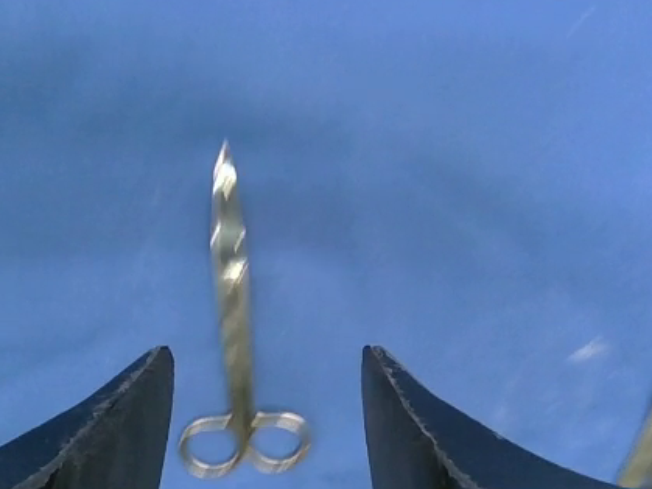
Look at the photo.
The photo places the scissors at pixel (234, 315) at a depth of 225 millimeters.
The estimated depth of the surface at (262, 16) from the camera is 192 millimeters.
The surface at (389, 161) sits 214 millimeters from the camera.
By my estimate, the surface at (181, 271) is 217 millimeters from the camera.
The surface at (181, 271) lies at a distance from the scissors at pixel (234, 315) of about 26 millimeters.
